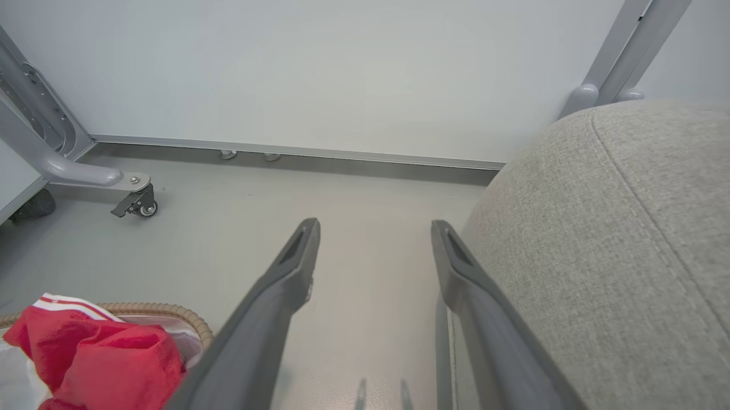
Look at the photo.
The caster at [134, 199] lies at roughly 19.6 inches from the camera.
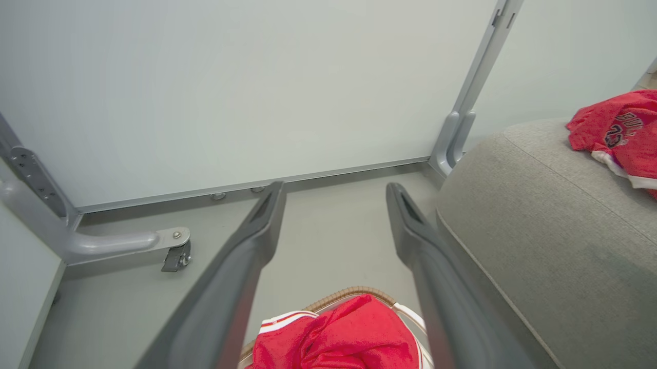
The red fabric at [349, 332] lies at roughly 12.2 inches from the camera.
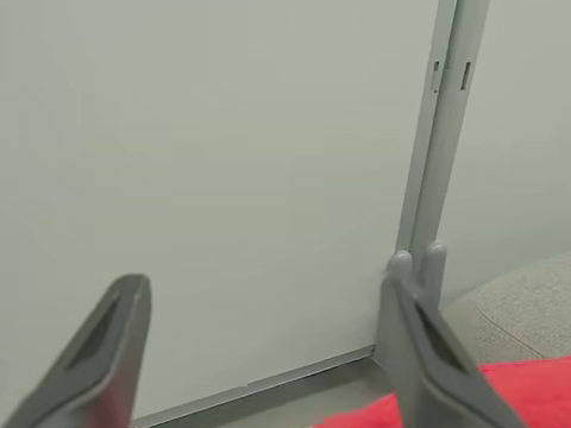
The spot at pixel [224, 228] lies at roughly 26.1 inches from the camera.
